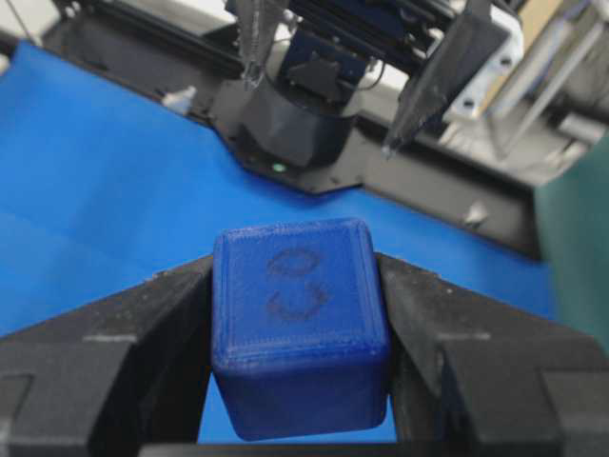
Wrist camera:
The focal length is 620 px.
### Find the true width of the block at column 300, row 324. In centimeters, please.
3.4

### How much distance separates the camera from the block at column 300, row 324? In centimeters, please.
12.0

